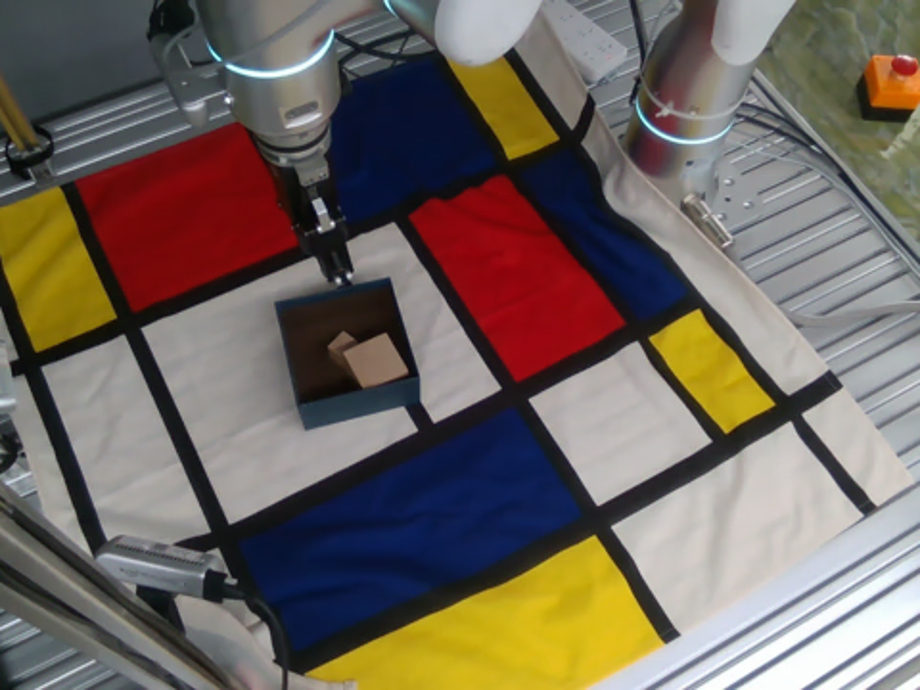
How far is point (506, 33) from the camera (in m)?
0.652
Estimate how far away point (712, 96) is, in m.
1.012
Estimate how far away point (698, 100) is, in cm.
101.9
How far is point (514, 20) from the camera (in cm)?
64.7
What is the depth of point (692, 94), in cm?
101.4
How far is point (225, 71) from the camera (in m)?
0.696
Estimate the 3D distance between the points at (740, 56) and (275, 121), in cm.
53.0
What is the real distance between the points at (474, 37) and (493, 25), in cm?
1.7
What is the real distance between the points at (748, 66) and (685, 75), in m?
0.069
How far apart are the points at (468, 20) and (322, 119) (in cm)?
18.5
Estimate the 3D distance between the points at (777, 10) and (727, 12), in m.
0.067
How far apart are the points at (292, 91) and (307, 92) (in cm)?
1.5
